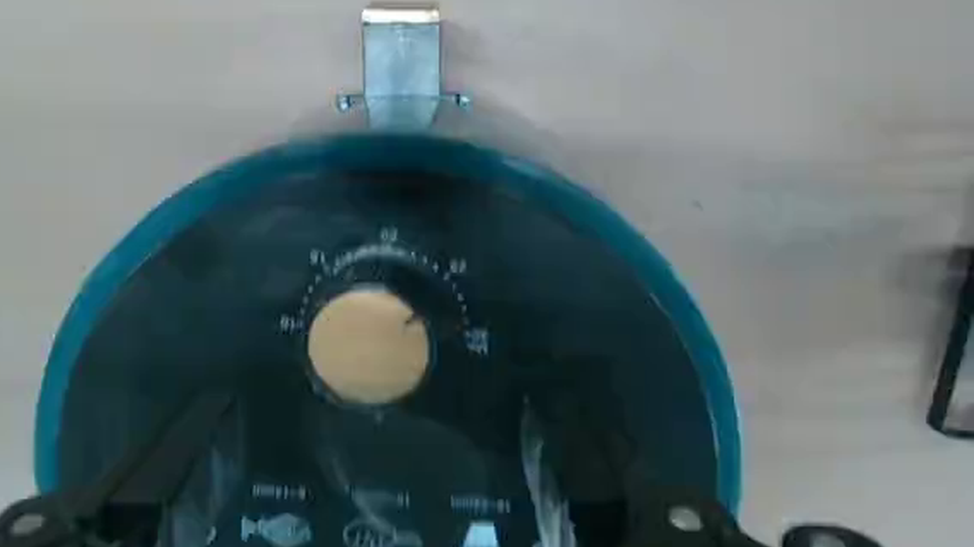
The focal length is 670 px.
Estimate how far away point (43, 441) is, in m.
0.193
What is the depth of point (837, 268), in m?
0.444
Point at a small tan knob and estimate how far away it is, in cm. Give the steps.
Position in the image: (366, 338)
Opposite edges: (326, 304), (412, 390)
Apparent size = √((412 − 326)² + (390 − 304)²) = 122 px
Physical size ≈ 3.0 cm
Depth = focal length × physical size / apparent size = 670 × 3.0 / 122 = 16.5 cm
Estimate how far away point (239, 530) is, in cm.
19.5
